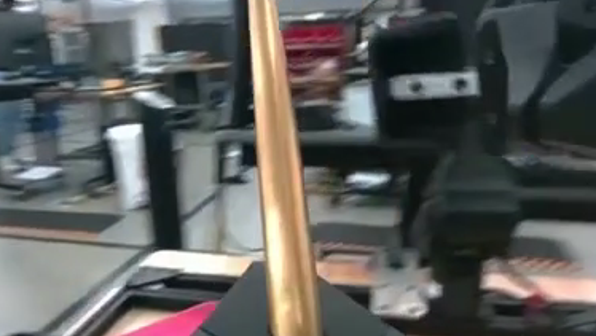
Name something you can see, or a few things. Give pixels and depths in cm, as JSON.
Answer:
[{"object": "gold fork", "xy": [266, 142], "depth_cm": 9.4}]

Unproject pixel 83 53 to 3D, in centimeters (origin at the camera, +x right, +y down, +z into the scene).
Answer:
(-212.8, -114.0, 494.5)

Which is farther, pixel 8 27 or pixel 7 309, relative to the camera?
pixel 8 27

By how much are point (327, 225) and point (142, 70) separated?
283.1 cm

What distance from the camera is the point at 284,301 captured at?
0.250 ft

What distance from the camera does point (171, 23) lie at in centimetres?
517.4

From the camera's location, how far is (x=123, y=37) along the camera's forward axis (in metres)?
5.115

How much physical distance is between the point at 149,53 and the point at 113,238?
2.611 metres

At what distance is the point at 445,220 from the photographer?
50.3 cm

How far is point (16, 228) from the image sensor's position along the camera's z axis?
3322 millimetres

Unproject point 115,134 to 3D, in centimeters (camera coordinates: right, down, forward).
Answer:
(-129.8, -23.8, 355.0)

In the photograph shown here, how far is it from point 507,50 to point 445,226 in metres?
0.311

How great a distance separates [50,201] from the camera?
12.877 ft

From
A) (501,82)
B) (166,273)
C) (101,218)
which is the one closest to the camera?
(501,82)

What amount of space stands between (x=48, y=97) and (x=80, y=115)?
2.088ft

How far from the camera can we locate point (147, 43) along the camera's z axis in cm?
518.6

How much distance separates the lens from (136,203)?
3.702 metres

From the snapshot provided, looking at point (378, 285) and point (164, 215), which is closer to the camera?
point (378, 285)
